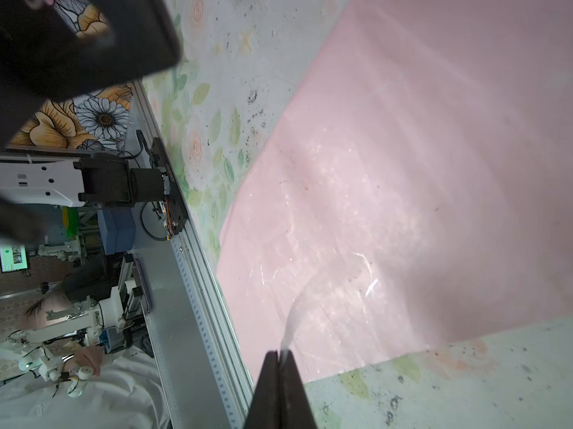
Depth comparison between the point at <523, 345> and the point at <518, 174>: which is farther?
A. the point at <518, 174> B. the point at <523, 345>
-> B
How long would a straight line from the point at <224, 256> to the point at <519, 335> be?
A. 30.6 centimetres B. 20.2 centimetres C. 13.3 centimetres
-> B
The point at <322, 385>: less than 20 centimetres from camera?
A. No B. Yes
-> A
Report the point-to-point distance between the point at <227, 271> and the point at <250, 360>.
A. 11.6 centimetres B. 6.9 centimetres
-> B
